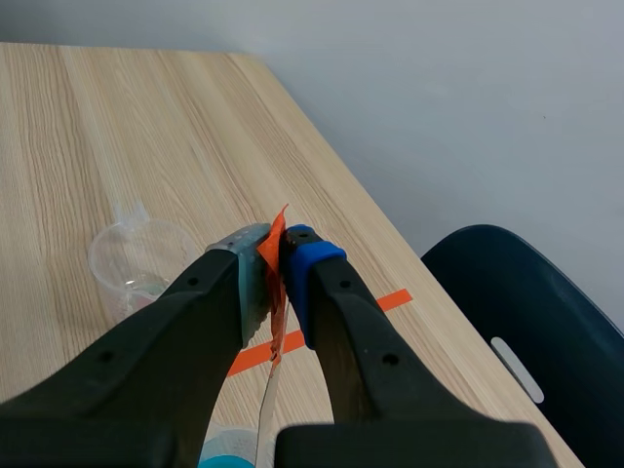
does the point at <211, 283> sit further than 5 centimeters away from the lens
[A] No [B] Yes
[B]
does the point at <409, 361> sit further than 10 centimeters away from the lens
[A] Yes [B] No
[B]
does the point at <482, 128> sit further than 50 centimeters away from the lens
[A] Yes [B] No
[A]
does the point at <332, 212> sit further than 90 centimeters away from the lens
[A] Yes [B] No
[B]
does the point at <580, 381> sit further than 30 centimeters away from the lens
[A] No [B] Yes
[B]
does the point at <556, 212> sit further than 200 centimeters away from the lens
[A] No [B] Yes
[A]
